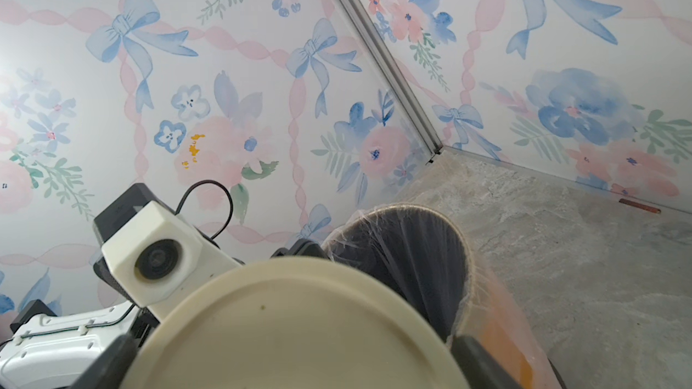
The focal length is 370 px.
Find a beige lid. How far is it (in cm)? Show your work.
Pixel: (362, 378)
Edge pixels: (131, 366), (457, 366)
Size in the image = 457 − 131 = 326 px
True size ≈ 7.4 cm
Depth = focal length × true size ÷ size in the image = 370 × 7.4 ÷ 326 = 8.4 cm
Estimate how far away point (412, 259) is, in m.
0.473
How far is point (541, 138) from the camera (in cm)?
65.7
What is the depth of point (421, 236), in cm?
44.7
